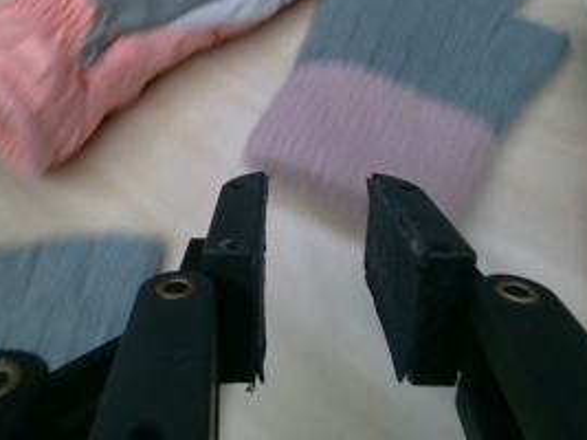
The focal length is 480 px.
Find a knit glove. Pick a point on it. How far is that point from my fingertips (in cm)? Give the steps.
Where the fingertips would meet: at (307, 203), depth ~ 11.2 cm
Knit glove: at (421, 71), depth ~ 20.5 cm
Forward = object depth - fingertip depth = 20.5 - 11.2 = 9.3 cm
Right of the fingertips ~ 5.6 cm
Down from the fingertips ~ -5.1 cm
Straight-line distance = sqrt(forward**2 + right**2 + down**2) = sqrt(9.3**2 + 5.6**2 + (-5.1)**2) = 12.0 cm
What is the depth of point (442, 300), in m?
0.07
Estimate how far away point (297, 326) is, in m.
0.16
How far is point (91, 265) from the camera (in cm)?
18.3
